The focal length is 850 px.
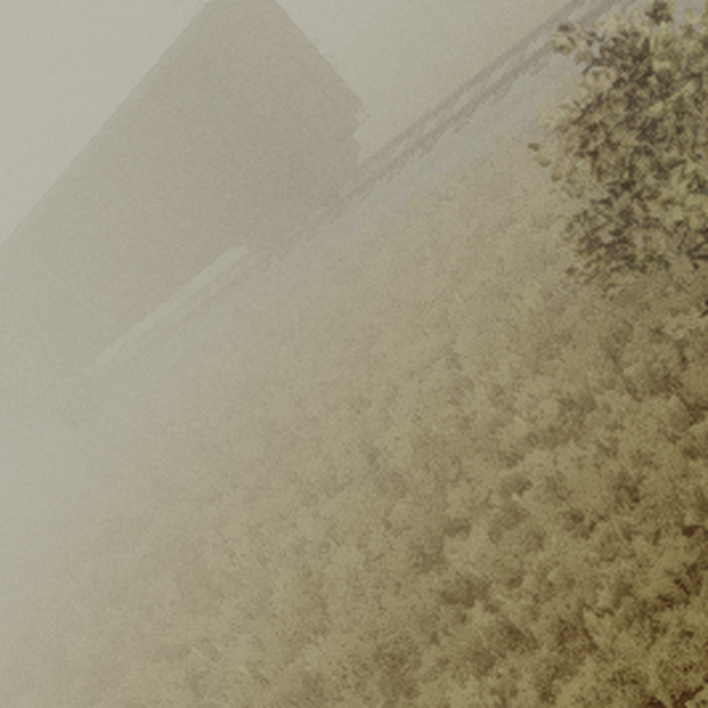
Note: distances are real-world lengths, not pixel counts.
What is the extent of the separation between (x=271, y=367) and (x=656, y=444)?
38.3 ft

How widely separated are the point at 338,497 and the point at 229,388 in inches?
321

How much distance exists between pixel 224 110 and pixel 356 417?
31.2 ft

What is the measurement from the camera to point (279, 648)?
9819 mm

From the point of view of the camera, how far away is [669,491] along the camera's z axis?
22.3 ft

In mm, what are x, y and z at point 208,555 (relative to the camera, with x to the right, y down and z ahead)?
(-2345, 3332, 13688)

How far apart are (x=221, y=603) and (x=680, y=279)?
799 centimetres

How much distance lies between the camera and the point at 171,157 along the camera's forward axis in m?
21.6

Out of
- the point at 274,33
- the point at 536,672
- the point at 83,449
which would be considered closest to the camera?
the point at 536,672

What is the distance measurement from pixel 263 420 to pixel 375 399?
3512 mm

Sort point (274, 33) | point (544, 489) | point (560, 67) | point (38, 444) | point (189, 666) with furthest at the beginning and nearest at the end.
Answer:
point (38, 444) → point (274, 33) → point (560, 67) → point (189, 666) → point (544, 489)

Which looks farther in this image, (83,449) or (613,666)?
(83,449)

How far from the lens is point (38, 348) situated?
26.8 m

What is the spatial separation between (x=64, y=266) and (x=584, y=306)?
1854cm

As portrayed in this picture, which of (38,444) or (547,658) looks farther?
(38,444)

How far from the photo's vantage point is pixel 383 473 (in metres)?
11.4

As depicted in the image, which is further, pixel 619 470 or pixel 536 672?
pixel 619 470

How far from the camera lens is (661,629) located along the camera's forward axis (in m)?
5.75

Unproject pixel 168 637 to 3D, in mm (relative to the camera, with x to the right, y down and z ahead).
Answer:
(-2698, 4182, 12152)

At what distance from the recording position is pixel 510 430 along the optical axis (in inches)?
375

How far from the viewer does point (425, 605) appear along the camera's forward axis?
8.44 meters

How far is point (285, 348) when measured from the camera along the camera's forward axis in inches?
735

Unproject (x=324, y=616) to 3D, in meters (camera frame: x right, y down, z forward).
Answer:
(-0.36, 3.25, 10.11)
